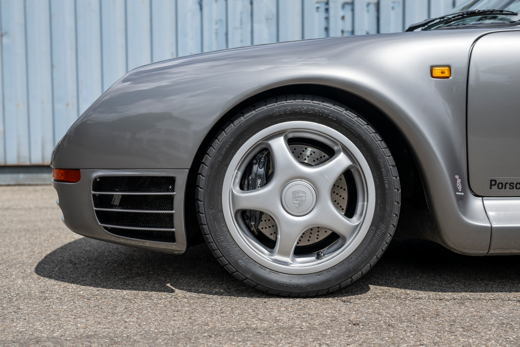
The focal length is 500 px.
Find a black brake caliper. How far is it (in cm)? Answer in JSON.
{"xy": [256, 182], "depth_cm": 162.8}
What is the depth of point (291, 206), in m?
1.569
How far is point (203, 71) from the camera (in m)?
1.589
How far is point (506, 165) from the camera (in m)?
1.544
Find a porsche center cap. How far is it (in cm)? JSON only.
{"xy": [298, 198], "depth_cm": 156.8}
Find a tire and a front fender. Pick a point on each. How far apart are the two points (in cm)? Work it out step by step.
Tire: at (312, 185), depth ≈ 157.4 cm
Front fender: at (342, 63), depth ≈ 155.5 cm
Offset in the image plane ≈ 38.8 cm
Depth offset = 157.4 - 155.5 = 1.9 cm
Distance = sqrt(offset in the image plane^2 + depth offset^2) = sqrt(38.8^2 + 1.9^2) = 38.8 cm
